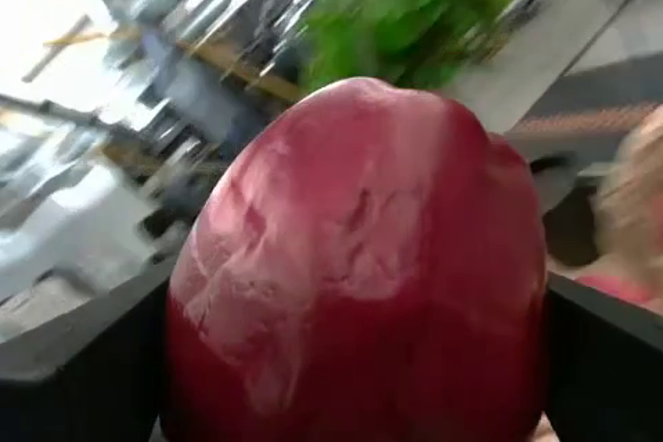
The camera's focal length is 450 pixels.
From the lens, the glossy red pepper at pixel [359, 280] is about 64 mm away.
